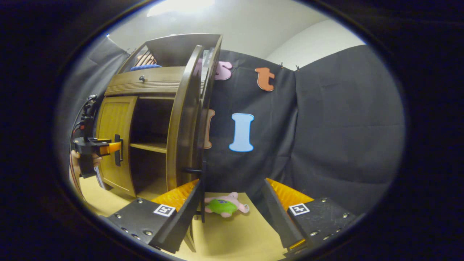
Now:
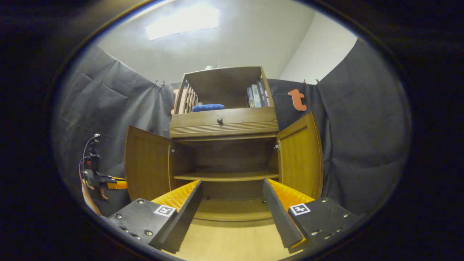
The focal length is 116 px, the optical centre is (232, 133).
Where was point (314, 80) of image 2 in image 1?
[293, 66]
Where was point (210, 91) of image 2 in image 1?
[167, 57]
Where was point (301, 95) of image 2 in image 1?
[271, 75]
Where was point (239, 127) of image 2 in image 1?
[156, 85]
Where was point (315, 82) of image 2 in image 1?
[294, 68]
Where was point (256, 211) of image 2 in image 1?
hidden
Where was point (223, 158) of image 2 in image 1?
[157, 127]
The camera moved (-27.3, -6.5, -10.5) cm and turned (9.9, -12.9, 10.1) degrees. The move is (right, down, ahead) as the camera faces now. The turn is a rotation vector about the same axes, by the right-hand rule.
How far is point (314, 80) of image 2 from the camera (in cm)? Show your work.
Same point in image 1: (293, 66)
Lens distortion: too large to triangulate
Depth by eye ≈ 116.4 cm
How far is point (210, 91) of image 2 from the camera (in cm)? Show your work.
Same point in image 1: (167, 57)
Lens distortion: too large to triangulate
Depth by eye ≈ 100.4 cm
